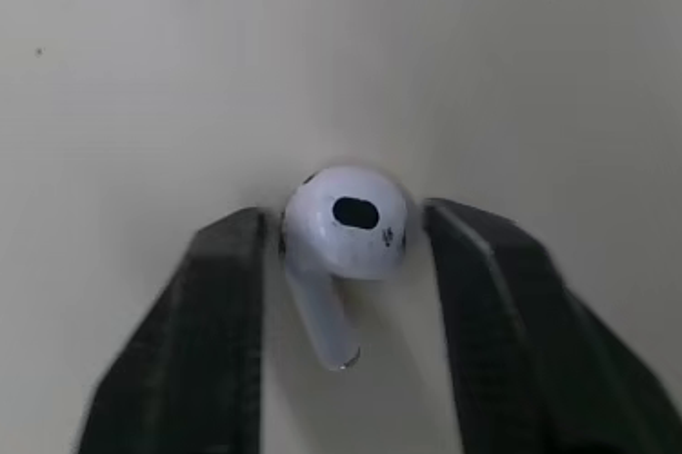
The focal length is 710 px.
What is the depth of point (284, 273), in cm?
10.1
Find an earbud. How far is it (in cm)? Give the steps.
Location: (344, 222)
Edges: (303, 322), (371, 172)
Size in pixels = sqrt((371 - 303)**2 + (322 - 172)**2) = 165 px
Real size ~ 2.3 cm
Depth = focal length * real size / size in pixels = 710 * 2.3 / 165 = 9.9 cm
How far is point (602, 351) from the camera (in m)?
0.066
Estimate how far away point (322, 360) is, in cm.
10.2
